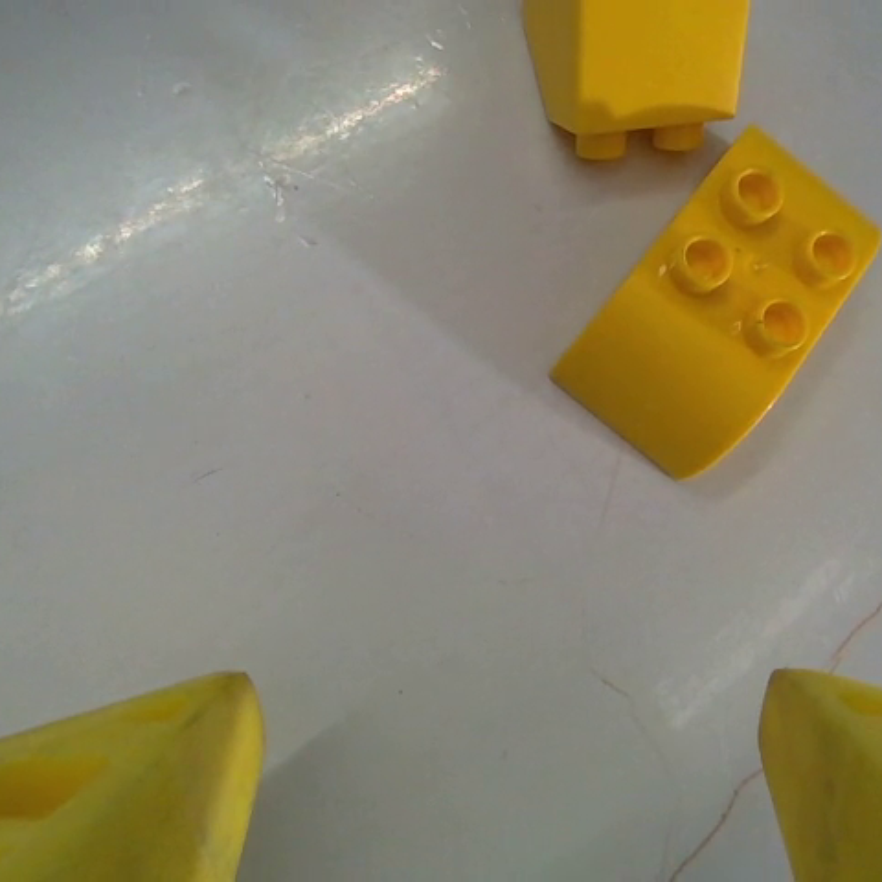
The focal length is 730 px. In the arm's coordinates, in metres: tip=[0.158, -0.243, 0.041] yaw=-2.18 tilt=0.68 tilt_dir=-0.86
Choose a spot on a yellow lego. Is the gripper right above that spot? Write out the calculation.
Yellow lego: at (701, 340)
Going straight down, the gripper lands at: (479, 683)
Error right in the image: about 0.033 m
Error up in the image: about 0.054 m
Image right, in the arm's axes = (cos(yaw), sin(yaw)) = (cos(-2.18), sin(-2.18)) = (-0.572, -0.820)
Image up, in the arm's axes = (-sin(yaw), cos(yaw)) = (0.820, -0.572)
Move = error right * image right + error up * image up = 0.033 * (-0.572, -0.820) + 0.054 * (0.820, -0.572) = (0.025, -0.058) m
Goal = tip + move = (0.158, -0.243) + (0.025, -0.058) = (0.183, -0.301) m
Length of the move = sqrt(0.025^2 + (-0.058)^2) = 0.063 m
Lined up (within 0.02 m)? 0.063 >= 0.02, so no
